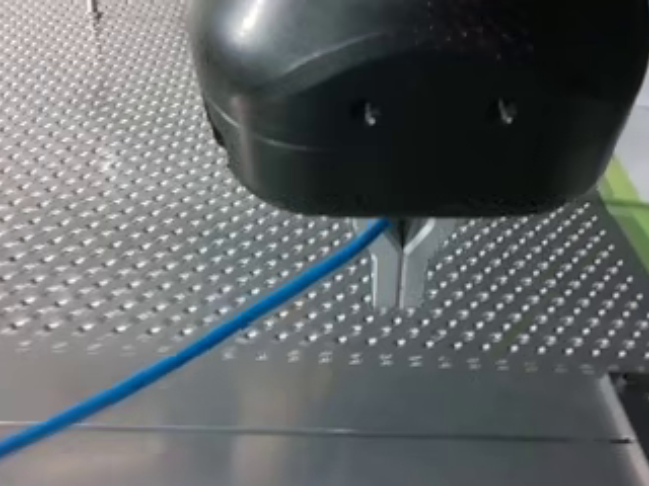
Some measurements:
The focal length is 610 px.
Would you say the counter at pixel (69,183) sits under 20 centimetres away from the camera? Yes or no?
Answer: no
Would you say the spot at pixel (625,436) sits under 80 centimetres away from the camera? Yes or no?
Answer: yes
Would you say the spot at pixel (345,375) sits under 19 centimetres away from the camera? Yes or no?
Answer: no
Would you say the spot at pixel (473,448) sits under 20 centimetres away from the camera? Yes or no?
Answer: no
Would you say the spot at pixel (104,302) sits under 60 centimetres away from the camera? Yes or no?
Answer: yes
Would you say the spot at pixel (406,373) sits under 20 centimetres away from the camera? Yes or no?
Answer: no
